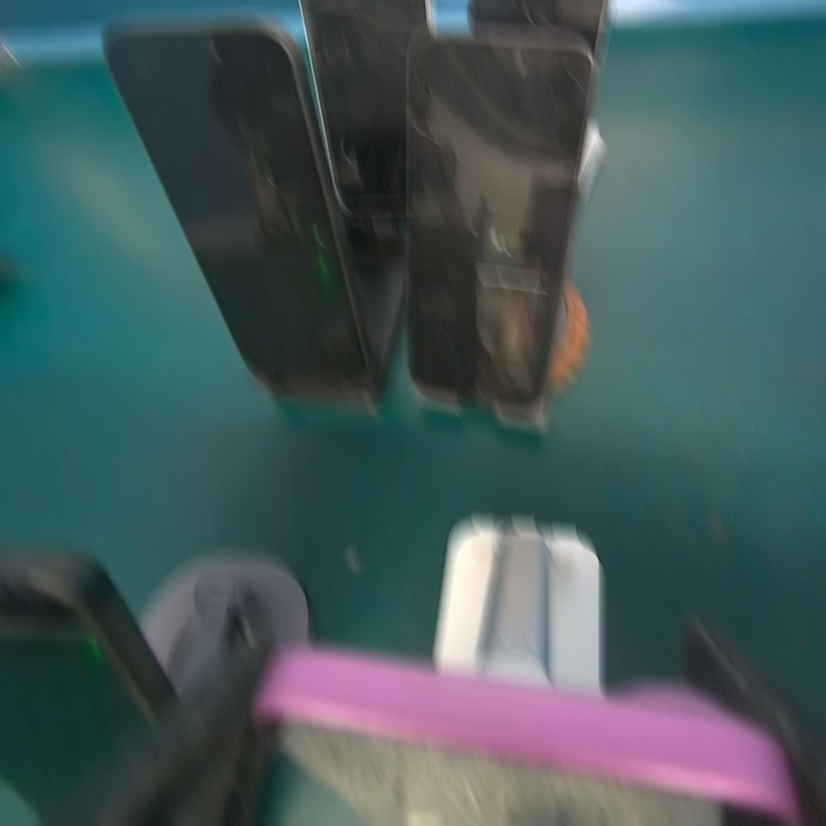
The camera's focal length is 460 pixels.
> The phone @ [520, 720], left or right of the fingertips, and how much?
right: 0.7 cm
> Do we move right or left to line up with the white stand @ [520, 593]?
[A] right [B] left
[A] right
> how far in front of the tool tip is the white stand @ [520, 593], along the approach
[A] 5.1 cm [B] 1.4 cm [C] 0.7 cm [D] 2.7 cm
[A] 5.1 cm
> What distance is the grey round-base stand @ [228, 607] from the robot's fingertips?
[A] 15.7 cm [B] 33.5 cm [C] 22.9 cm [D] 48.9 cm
[A] 15.7 cm
